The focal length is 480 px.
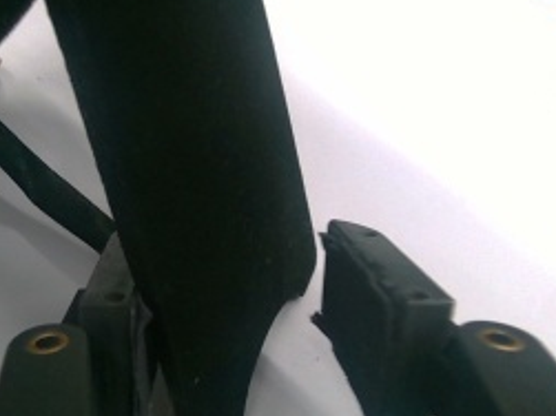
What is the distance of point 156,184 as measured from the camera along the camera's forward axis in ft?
0.24

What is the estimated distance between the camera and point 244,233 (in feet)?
0.31

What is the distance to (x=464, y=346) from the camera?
0.07m

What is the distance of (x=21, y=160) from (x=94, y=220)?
0.086 ft

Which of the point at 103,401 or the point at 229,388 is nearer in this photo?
the point at 103,401

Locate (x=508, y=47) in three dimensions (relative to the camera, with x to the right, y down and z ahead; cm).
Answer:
(11.1, -7.8, 25.9)

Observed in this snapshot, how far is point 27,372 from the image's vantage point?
0.05 meters

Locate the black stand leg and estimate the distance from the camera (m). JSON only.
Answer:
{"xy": [198, 186], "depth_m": 0.082}

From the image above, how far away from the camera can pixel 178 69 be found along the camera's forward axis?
0.258 ft

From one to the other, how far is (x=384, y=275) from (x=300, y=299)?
50 millimetres

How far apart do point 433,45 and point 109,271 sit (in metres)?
0.21

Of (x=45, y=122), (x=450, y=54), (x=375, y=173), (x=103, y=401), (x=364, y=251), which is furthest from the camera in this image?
(x=450, y=54)

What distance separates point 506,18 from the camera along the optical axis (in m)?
0.28

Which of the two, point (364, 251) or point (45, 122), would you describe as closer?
point (364, 251)

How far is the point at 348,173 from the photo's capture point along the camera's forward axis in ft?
0.57

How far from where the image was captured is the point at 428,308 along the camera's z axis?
7.2cm

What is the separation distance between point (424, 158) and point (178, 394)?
14.1cm

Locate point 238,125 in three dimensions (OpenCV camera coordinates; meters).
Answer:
(-0.008, -0.016, 0.092)
